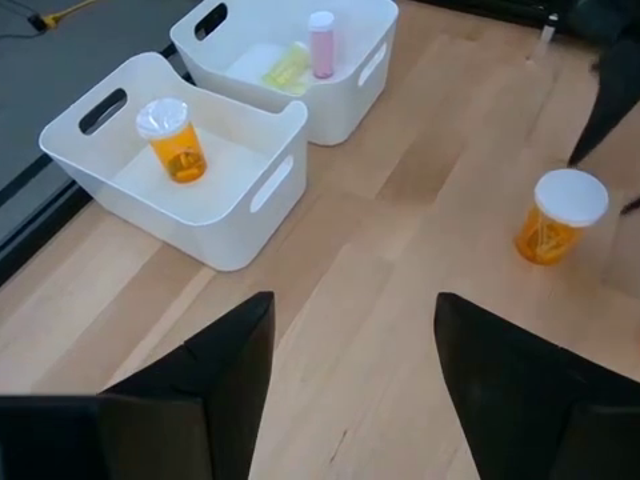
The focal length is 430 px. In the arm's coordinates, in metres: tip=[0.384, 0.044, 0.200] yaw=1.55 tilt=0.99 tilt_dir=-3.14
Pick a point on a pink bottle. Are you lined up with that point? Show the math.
Pink bottle: pixel (319, 40)
Going straight down, the gripper lands at: (345, 465)
Gap right in the picture ~ -0.011 m
Gap up in the picture ~ 0.384 m
Picture right, in the arm's axes = (cos(yaw), sin(yaw)) = (cos(1.55), sin(1.55)) = (0.021, 1.000)
Picture up, in the arm's axes = (-sin(yaw), cos(yaw)) = (-1.000, 0.021)
Move = gap right * picture right + gap up * picture up = -0.011 * (0.021, 1.000) + 0.384 * (-1.000, 0.021) = (-0.384, -0.003) m
Target = tip + move = (0.384, 0.044) + (-0.384, -0.003) = (0.000, 0.041) m
Length of the move = sqrt((-0.384)**2 + (-0.003)**2) = 0.384 m
Lined up (within 0.02 m)? 0.384 >= 0.02, so no
